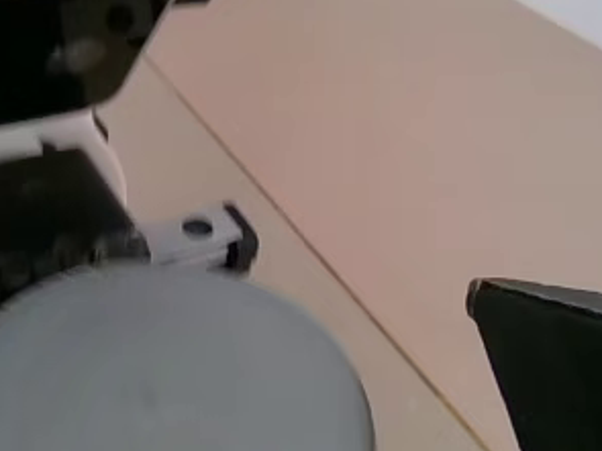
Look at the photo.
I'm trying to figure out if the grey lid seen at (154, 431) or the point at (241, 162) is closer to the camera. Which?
grey lid seen at (154, 431)
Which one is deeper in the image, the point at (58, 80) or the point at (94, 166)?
point at (94, 166)
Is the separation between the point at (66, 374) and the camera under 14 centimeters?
yes
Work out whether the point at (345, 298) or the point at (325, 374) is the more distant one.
point at (345, 298)
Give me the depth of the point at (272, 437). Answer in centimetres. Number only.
9
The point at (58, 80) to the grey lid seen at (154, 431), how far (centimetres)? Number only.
6
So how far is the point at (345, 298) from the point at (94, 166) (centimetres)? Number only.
30
